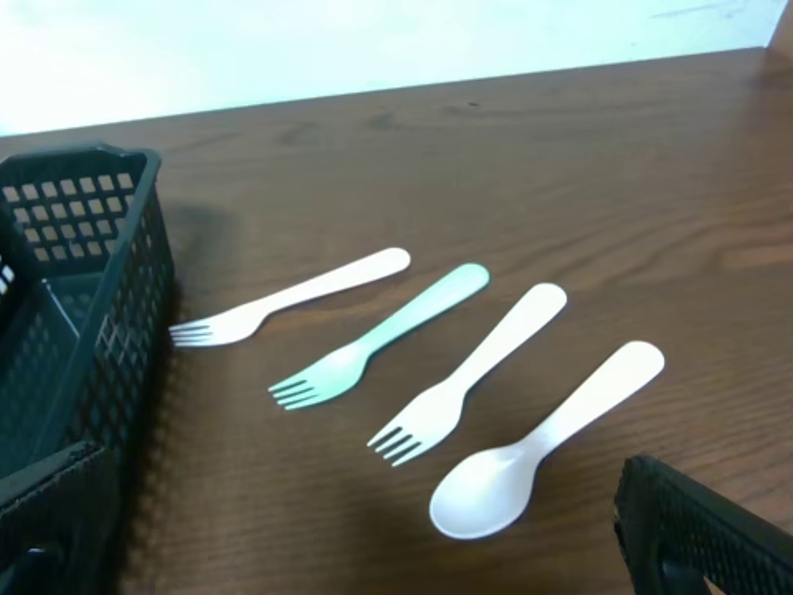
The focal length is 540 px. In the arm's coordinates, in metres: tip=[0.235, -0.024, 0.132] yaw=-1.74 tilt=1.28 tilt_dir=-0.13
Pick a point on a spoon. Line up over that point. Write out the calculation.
Spoon: pixel (483, 495)
Going straight down, the gripper lands: below the picture
Offset right in the picture ≈ 0.038 m
Offset up in the picture ≈ 0.072 m
Picture right, in the arm's axes = (cos(yaw), sin(yaw)) = (cos(-1.74), sin(-1.74)) = (-0.168, -0.986)
Picture up, in the arm's axes = (-sin(yaw), cos(yaw)) = (0.986, -0.168)
Move = offset right × picture right + offset up × picture up = 0.038 × (-0.168, -0.986) + 0.072 × (0.986, -0.168) = (0.065, -0.050) m
Goal = tip + move = (0.235, -0.024) + (0.065, -0.050) = (0.300, -0.074) m
Length of the move = √(0.065² + (-0.050)²) = 0.082 m
Already lined up (within 0.02 m)? 0.082 ≥ 0.02, so no
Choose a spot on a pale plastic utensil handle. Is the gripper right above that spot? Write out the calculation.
Pale plastic utensil handle: pixel (460, 283)
Going straight down, the gripper lands: below the picture
Offset right in the picture ≈ 0.045 m
Offset up in the picture ≈ 0.216 m
Picture right, in the arm's axes = (cos(yaw), sin(yaw)) = (cos(-1.74), sin(-1.74)) = (-0.168, -0.986)
Picture up, in the arm's axes = (-sin(yaw), cos(yaw)) = (0.986, -0.168)
Move = offset right × picture right + offset up × picture up = 0.045 × (-0.168, -0.986) + 0.216 × (0.986, -0.168) = (0.205, -0.081) m
Goal = tip + move = (0.235, -0.024) + (0.205, -0.081) = (0.440, -0.105) m
Length of the move = √(0.205² + (-0.081)²) = 0.220 m
Lined up (within 0.02 m)? 0.220 ≥ 0.02, so no
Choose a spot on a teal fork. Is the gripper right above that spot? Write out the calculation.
Teal fork: pixel (331, 374)
Going straight down, the gripper lands: below the picture
Offset right in the picture ≈ -0.033 m
Offset up in the picture ≈ 0.146 m
Picture right, in the arm's axes = (cos(yaw), sin(yaw)) = (cos(-1.74), sin(-1.74)) = (-0.168, -0.986)
Picture up, in the arm's axes = (-sin(yaw), cos(yaw)) = (0.986, -0.168)
Move = offset right × picture right + offset up × picture up = -0.033 × (-0.168, -0.986) + 0.146 × (0.986, -0.168) = (0.149, 0.008) m
Goal = tip + move = (0.235, -0.024) + (0.149, 0.008) = (0.384, -0.016) m
Length of the move = √(0.149² + 0.008²) = 0.149 m
Lined up (within 0.02 m)? 0.149 ≥ 0.02, so no
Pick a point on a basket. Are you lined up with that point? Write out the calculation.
Basket: pixel (0, 311)
Going straight down, the gripper lands: below the picture
Offset right in the picture ≈ -0.243 m
Offset up in the picture ≈ 0.194 m
Picture right, in the arm's axes = (cos(yaw), sin(yaw)) = (cos(-1.74), sin(-1.74)) = (-0.168, -0.986)
Picture up, in the arm's axes = (-sin(yaw), cos(yaw)) = (0.986, -0.168)
Move = offset right × picture right + offset up × picture up = -0.243 × (-0.168, -0.986) + 0.194 × (0.986, -0.168) = (0.232, 0.207) m
Goal = tip + move = (0.235, -0.024) + (0.232, 0.207) = (0.467, 0.183) m
Length of the move = √(0.232² + 0.207²) = 0.311 m
Lined up (within 0.02 m)? 0.311 ≥ 0.02, so no
